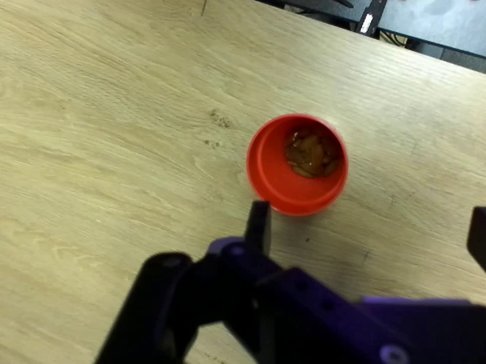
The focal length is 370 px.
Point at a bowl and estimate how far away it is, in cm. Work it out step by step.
Position in the image: (300, 196)
Edges: (297, 114), (297, 215)
Apparent size = 215 - 114 = 101 px
Actual size ~ 7.9 cm
Distance = focal length * actual size / apparent size = 370 * 7.9 / 101 = 28.9 cm
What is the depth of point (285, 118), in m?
0.283
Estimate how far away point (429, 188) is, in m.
0.358
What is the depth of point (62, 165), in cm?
42.9
